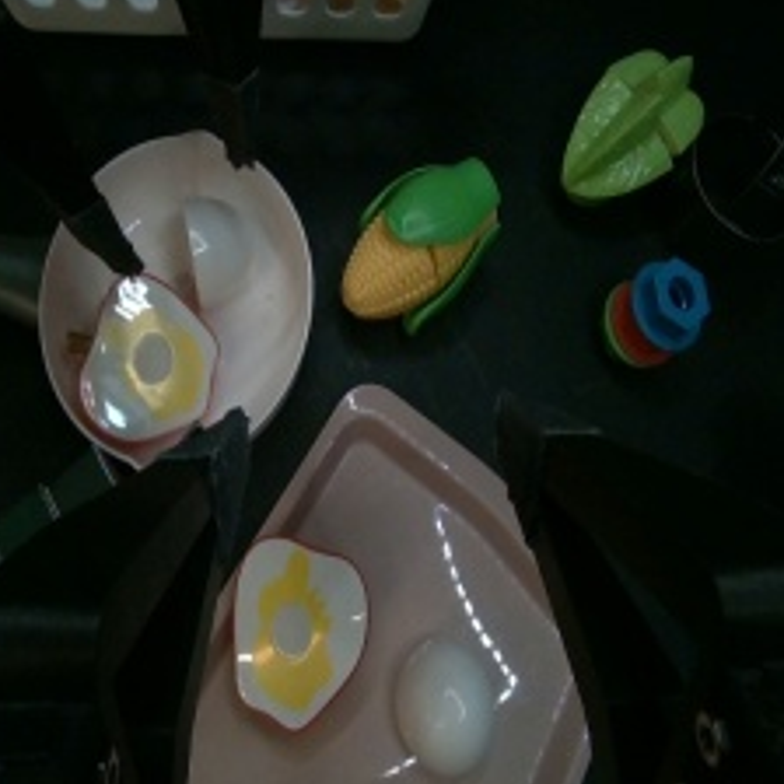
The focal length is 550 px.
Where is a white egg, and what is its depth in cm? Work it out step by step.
Pixel: (442, 701)
Endpoints: (397, 707), (491, 707)
Size in pixels = 491 - 397 = 94 px
Actual size ≈ 4.4 cm
Depth = focal length × actual size / size in pixels = 550 × 4.4 / 94 = 25.7 cm
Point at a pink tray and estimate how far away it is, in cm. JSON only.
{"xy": [435, 540], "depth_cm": 28.4}
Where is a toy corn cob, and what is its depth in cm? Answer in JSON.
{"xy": [428, 232], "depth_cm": 27.4}
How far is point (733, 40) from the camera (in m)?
0.372
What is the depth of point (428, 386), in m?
0.300
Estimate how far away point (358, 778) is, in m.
0.257
